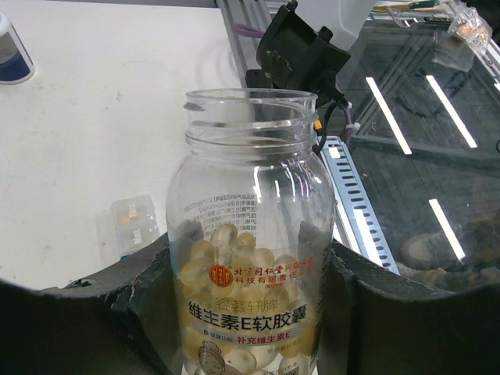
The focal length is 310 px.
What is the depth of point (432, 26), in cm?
62.8
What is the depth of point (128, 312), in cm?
6.9
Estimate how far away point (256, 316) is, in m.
0.081
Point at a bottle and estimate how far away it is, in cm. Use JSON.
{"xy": [251, 198], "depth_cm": 7.7}
